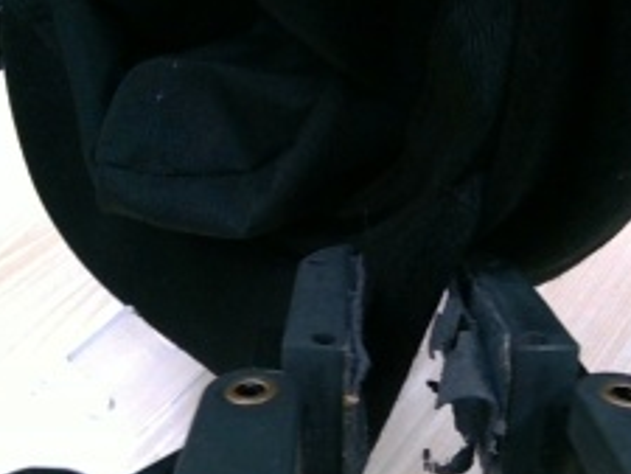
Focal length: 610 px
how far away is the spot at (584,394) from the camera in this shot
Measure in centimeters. 6.9 cm
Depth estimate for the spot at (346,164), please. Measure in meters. 0.146 m
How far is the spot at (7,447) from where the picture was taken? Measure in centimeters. 27.4 cm
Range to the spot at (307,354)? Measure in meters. 0.078 m
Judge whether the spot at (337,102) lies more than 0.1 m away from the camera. Yes
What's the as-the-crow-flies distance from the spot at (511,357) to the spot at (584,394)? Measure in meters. 0.010 m
